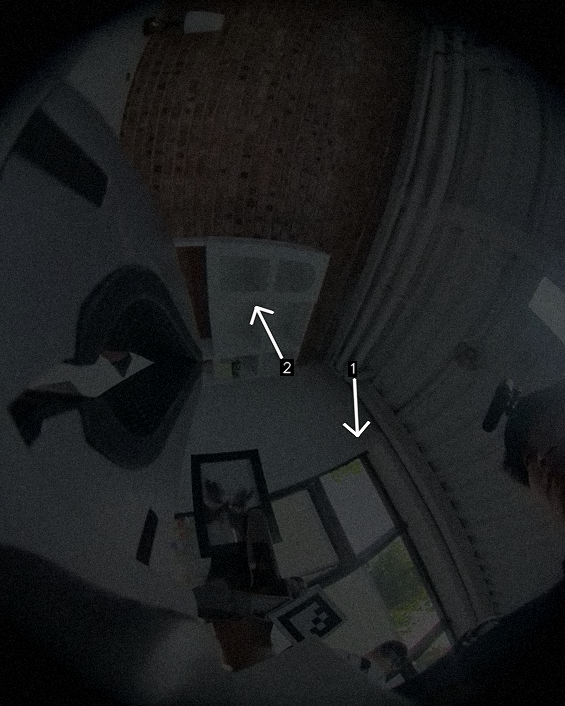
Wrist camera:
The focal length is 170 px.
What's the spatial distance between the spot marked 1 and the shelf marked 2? 1.49 metres
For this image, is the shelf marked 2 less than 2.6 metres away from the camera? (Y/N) Y
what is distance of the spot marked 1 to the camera 1.48 metres
